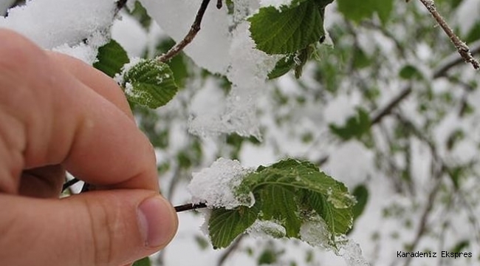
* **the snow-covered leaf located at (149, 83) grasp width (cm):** 2.1
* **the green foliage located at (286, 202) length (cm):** 4.7
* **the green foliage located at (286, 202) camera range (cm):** 34.2
